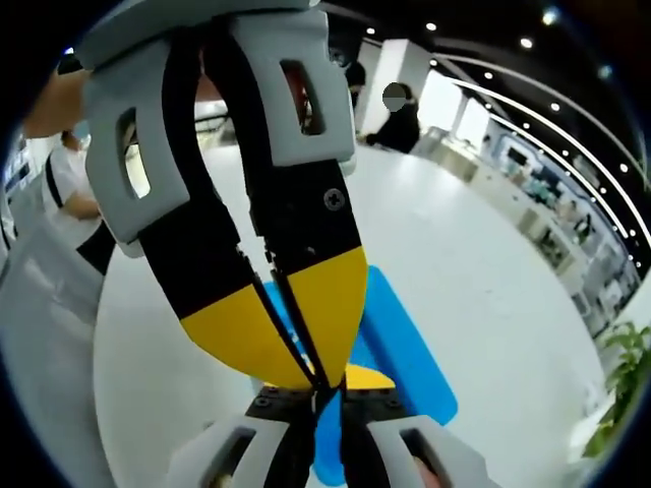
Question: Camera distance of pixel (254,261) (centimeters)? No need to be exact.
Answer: approximately 26cm

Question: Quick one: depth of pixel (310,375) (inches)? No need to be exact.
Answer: approximately 3in

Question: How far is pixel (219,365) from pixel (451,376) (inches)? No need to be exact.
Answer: approximately 10in

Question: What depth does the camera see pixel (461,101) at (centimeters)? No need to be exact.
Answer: approximately 292cm

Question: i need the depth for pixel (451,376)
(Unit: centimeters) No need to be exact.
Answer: approximately 20cm

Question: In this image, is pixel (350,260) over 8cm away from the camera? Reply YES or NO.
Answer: NO

